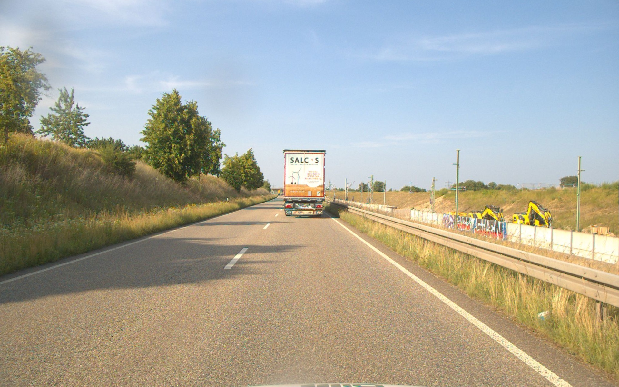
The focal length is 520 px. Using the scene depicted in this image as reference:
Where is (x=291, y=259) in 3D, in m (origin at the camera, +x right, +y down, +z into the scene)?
(-0.55, 1.55, 12.32)

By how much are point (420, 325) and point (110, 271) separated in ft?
22.3

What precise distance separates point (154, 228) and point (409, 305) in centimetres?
1470

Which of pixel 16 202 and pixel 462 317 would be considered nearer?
pixel 462 317

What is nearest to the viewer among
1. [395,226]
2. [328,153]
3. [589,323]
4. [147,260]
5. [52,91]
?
[589,323]

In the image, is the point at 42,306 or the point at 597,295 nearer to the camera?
the point at 597,295

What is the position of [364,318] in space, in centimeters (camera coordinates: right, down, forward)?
(63, 153, 653)

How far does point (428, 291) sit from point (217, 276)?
3852 millimetres

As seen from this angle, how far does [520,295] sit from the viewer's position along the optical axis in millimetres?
6992

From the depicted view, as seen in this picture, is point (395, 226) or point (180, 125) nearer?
point (395, 226)

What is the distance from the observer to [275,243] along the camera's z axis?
52.9 ft

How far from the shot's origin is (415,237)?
1352 cm

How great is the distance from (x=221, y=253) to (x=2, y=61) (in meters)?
14.2

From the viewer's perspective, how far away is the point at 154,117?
47.3 meters

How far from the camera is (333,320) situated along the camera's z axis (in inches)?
249

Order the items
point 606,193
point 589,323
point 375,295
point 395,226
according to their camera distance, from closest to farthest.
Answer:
point 589,323 < point 375,295 < point 395,226 < point 606,193

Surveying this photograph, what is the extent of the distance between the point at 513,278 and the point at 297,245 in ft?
26.1

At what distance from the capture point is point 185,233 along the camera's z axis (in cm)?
2025

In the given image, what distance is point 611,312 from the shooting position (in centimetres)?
560

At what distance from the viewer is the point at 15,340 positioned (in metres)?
5.52

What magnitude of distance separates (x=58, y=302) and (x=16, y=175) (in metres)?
13.7

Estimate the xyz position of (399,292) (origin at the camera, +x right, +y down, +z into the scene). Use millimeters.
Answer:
(1355, 1562, 8314)

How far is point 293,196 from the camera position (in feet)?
103
